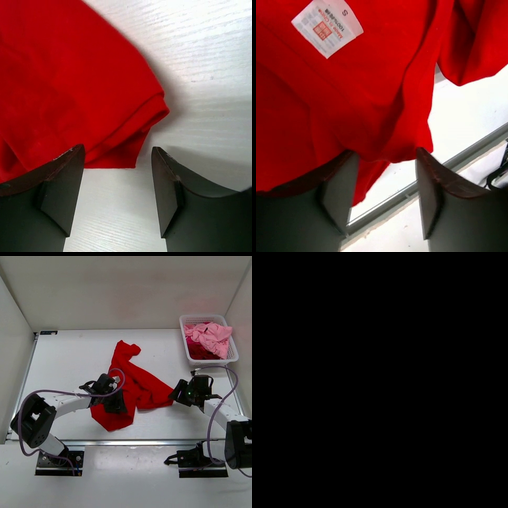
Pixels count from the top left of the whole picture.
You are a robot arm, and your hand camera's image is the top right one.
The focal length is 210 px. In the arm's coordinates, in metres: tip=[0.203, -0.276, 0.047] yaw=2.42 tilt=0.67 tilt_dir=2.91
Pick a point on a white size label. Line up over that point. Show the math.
White size label: pixel (327, 27)
Where the gripper would land: (386, 151)
Error right in the picture ~ -0.020 m
Error up in the picture ~ 0.081 m
Picture right, in the arm's axes = (cos(yaw), sin(yaw)) = (cos(2.42), sin(2.42)) = (-0.751, 0.661)
Picture up, in the arm's axes = (-sin(yaw), cos(yaw)) = (-0.661, -0.751)
Move = error right * picture right + error up * picture up = -0.020 * (-0.751, 0.661) + 0.081 * (-0.661, -0.751) = (-0.039, -0.074) m
Goal = tip + move = (0.203, -0.276) + (-0.039, -0.074) = (0.164, -0.350) m
Distance to move = sqrt((-0.039)**2 + (-0.074)**2) = 0.084 m
Already lined up (within 0.02 m)? 0.084 >= 0.02, so no
